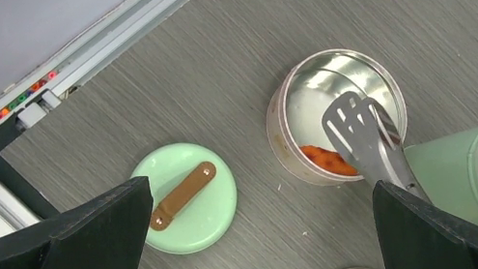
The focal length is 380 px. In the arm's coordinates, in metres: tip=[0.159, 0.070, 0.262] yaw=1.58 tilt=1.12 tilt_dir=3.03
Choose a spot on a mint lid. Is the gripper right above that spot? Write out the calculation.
Mint lid: pixel (184, 198)
Going straight down, the gripper lands at: (204, 211)
Offset right in the picture ≈ -0.020 m
Offset up in the picture ≈ 0.010 m
Picture right, in the arm's axes = (cos(yaw), sin(yaw)) = (cos(1.58), sin(1.58)) = (-0.009, 1.000)
Picture up, in the arm's axes = (-sin(yaw), cos(yaw)) = (-1.000, -0.009)
Move = offset right × picture right + offset up × picture up = -0.020 × (-0.009, 1.000) + 0.010 × (-1.000, -0.009) = (-0.010, -0.020) m
Target = tip + move = (0.159, 0.070) + (-0.010, -0.020) = (0.149, 0.050) m
Length of the move = √((-0.010)² + (-0.020)²) = 0.022 m
Lined up (within 0.02 m)? 0.022 ≥ 0.02, so no
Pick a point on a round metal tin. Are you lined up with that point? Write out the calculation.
Round metal tin: pixel (310, 108)
Going straight down, the gripper lands at: (204, 211)
Offset right in the picture ≈ 0.117 m
Offset up in the picture ≈ 0.120 m
Picture right, in the arm's axes = (cos(yaw), sin(yaw)) = (cos(1.58), sin(1.58)) = (-0.009, 1.000)
Picture up, in the arm's axes = (-sin(yaw), cos(yaw)) = (-1.000, -0.009)
Move = offset right × picture right + offset up × picture up = 0.117 × (-0.009, 1.000) + 0.120 × (-1.000, -0.009) = (-0.121, 0.116) m
Target = tip + move = (0.159, 0.070) + (-0.121, 0.116) = (0.038, 0.186) m
Length of the move = √((-0.121)² + 0.116²) = 0.168 m
Lined up (within 0.02 m)? 0.168 ≥ 0.02, so no
